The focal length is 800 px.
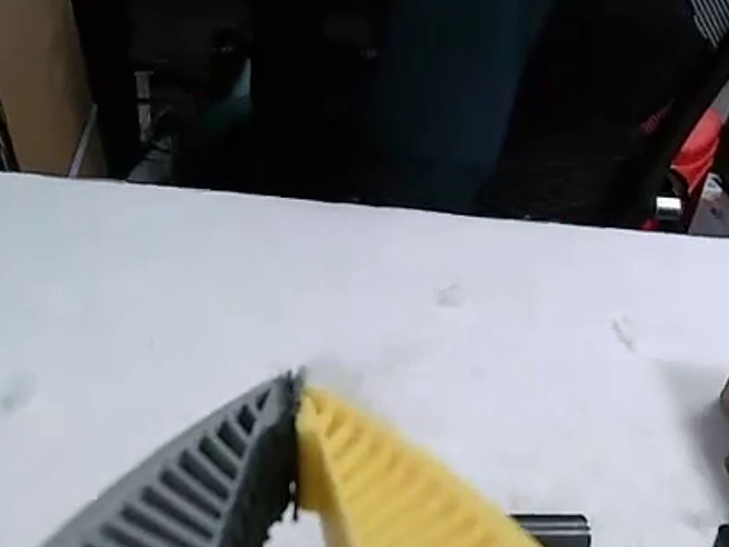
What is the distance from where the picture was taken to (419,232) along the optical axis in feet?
1.68

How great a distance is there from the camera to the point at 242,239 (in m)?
0.49

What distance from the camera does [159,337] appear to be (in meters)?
0.42

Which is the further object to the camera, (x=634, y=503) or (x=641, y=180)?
(x=641, y=180)

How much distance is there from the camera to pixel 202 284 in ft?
1.48

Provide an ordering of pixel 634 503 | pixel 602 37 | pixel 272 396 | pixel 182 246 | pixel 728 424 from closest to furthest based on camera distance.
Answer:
pixel 272 396 → pixel 634 503 → pixel 728 424 → pixel 182 246 → pixel 602 37

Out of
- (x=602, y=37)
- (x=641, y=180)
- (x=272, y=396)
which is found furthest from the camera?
(x=641, y=180)

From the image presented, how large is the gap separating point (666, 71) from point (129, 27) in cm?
110.7

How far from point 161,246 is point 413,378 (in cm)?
17.4

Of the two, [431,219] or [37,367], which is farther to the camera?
[431,219]

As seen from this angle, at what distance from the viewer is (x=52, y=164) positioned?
1.29m

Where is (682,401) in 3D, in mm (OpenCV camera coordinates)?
(165, 66, 420)

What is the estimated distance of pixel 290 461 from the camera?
0.12 meters

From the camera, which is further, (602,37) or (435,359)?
(602,37)

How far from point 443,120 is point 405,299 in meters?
0.24

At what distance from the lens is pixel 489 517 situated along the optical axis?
0.310ft

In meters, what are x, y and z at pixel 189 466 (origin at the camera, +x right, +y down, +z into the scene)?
(-0.022, 0.024, 0.101)

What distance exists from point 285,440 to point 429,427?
28.0 centimetres

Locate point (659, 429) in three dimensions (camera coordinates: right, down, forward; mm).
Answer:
(147, 78, 403)

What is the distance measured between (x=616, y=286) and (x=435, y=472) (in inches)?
16.32

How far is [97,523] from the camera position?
90mm

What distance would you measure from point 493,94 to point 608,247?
178 mm

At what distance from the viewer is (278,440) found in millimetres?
113
